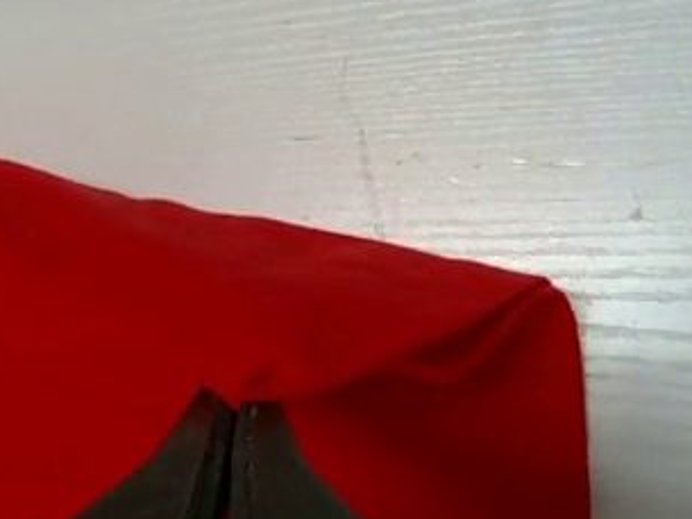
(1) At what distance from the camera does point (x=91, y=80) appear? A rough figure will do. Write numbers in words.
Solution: Twenty-six centimetres.
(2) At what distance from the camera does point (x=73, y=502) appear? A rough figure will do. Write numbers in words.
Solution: Twenty-four centimetres.
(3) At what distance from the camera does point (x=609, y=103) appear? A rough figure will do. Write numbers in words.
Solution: Twenty-two centimetres.
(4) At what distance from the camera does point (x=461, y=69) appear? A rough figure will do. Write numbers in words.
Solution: Twenty-three centimetres.
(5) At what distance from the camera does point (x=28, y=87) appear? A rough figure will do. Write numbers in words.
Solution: Twenty-seven centimetres.
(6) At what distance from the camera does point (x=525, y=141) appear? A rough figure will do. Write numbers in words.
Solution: Twenty-three centimetres.
